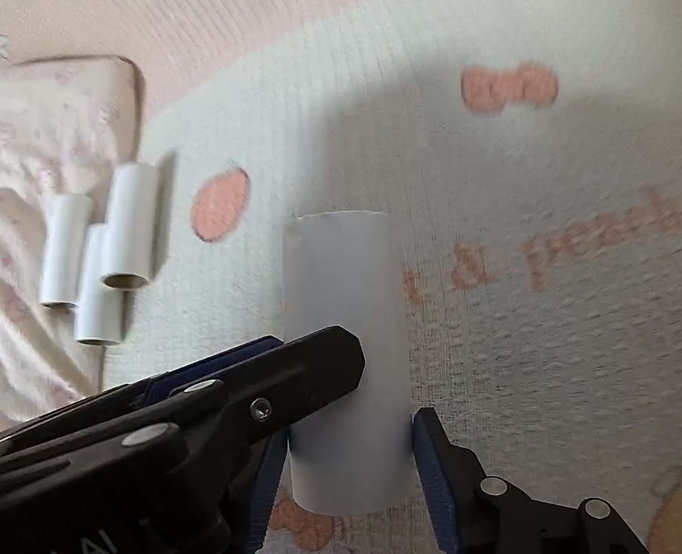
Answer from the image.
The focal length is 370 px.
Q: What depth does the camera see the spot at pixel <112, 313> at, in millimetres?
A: Its depth is about 256 mm.
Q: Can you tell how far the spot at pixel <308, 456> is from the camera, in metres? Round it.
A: Somewhere near 0.10 m.
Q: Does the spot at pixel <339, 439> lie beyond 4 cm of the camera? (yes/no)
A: yes
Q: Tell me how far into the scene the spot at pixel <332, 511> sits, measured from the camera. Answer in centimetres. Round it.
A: 10 cm from the camera.
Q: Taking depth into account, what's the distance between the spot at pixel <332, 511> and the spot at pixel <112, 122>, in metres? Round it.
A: Somewhere around 0.39 m.
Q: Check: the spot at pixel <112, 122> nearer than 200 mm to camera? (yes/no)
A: no
